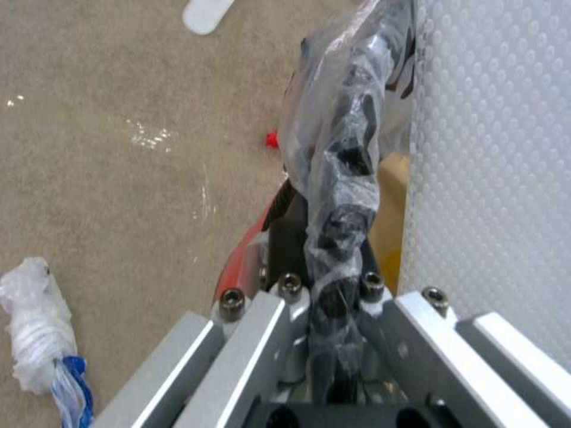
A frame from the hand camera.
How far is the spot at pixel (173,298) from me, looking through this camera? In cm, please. 48.0 centimeters
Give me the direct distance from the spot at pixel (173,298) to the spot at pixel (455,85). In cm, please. 47.2 centimeters
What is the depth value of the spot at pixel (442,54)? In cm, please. 9.5 centimeters
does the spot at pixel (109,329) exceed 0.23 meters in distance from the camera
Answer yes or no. yes
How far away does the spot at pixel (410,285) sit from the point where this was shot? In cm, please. 12.7 centimeters
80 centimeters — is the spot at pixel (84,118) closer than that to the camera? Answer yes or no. yes
